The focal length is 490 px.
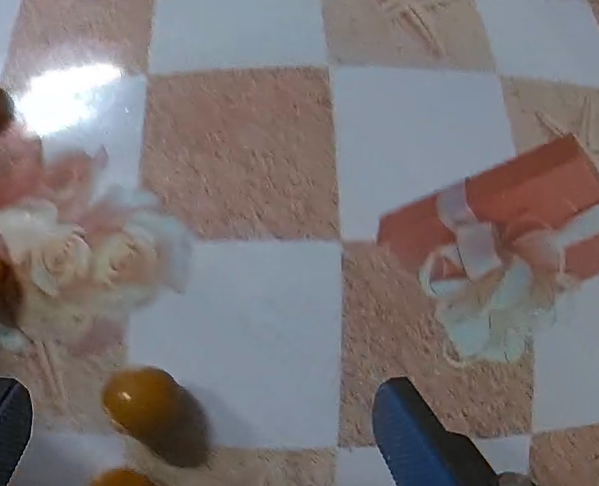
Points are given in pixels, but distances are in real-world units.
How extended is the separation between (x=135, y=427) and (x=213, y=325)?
0.040m

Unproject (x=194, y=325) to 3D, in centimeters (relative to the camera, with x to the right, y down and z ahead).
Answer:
(-3.2, 2.6, 14.7)

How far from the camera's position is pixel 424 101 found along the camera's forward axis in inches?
6.57

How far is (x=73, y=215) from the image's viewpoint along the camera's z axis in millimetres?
154

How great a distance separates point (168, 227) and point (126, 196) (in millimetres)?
19

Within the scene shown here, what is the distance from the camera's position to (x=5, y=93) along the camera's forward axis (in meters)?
0.166

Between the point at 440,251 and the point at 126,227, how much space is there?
0.103 metres

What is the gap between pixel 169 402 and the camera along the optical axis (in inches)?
4.98

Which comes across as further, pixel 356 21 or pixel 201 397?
pixel 356 21

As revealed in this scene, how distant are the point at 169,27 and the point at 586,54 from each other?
0.580ft

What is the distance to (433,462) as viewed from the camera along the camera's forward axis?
3.31 inches

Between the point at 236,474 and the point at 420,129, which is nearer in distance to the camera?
the point at 236,474

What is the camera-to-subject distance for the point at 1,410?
0.084m

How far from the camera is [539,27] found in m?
0.178

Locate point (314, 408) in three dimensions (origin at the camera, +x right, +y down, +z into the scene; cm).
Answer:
(0.6, 5.0, 14.2)

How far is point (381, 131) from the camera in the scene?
163mm
